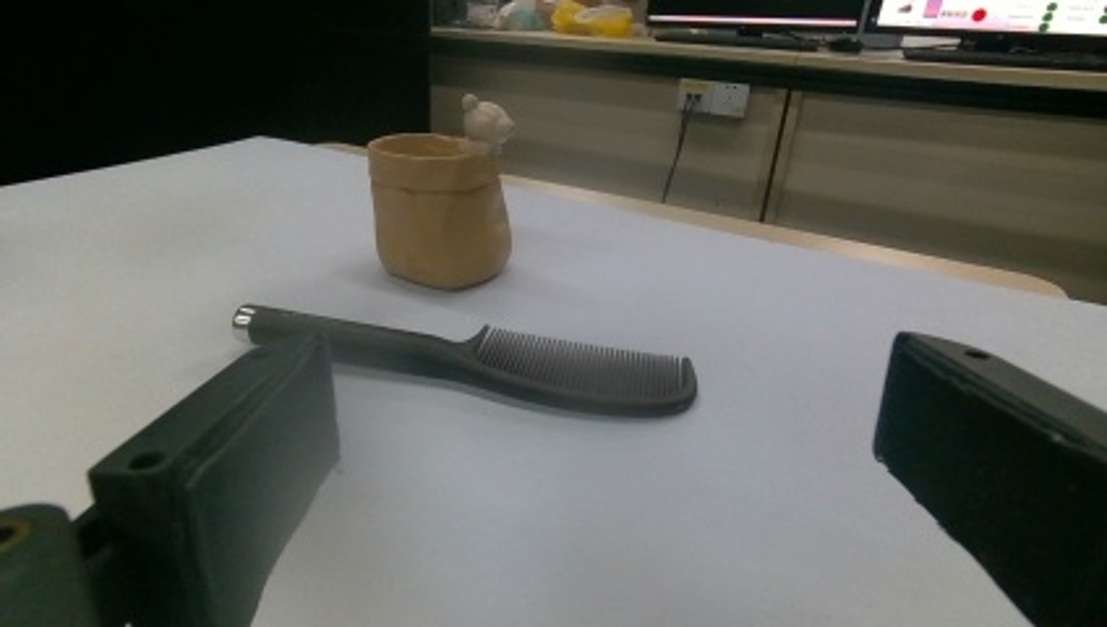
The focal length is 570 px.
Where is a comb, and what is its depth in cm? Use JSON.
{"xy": [499, 361], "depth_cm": 26.8}
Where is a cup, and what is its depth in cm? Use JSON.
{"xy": [439, 212], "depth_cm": 31.5}
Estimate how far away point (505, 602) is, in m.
0.16
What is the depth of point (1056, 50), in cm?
131.6
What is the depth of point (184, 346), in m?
0.28
